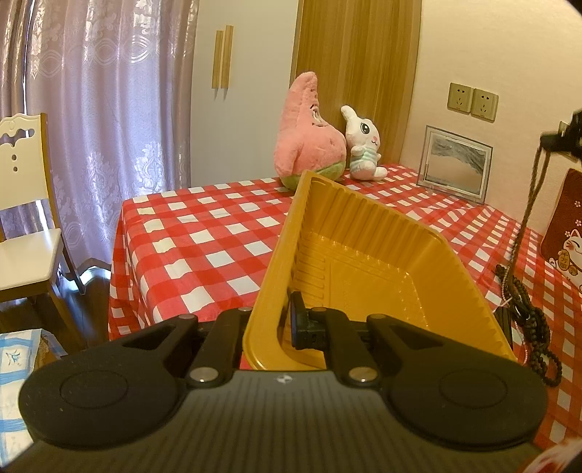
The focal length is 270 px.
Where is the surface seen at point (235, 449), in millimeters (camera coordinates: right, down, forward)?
(-9, 40, 37)

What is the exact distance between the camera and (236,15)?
64.4 cm

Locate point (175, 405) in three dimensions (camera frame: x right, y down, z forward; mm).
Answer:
(-24, 38, 47)

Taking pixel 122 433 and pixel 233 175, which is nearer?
pixel 122 433

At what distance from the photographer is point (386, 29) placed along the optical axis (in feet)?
1.897

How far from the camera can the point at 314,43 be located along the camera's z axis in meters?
0.500

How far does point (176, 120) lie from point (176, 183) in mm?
321

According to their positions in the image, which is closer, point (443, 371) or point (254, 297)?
point (443, 371)

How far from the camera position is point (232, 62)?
2.370 ft

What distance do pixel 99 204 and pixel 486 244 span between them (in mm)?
1475

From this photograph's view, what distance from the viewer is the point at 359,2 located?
0.490m

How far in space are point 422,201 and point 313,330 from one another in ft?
1.986

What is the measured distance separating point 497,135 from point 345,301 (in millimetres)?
744

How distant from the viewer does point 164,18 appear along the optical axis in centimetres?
86.3

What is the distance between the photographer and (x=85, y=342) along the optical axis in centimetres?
91.6

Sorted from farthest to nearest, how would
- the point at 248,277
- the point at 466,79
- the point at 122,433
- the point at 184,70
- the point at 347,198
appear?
the point at 184,70 > the point at 466,79 > the point at 347,198 > the point at 248,277 > the point at 122,433

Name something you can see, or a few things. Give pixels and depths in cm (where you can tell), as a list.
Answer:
- white bunny plush (363,146): 60.9 cm
- bead strand (529,203)
- white chair (27,258)
- yellow plastic tray (367,255): 33.6 cm
- pink star plush (309,138): 48.3 cm
- red-checked table (203,233): 36.3 cm

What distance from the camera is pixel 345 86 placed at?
23.75 inches
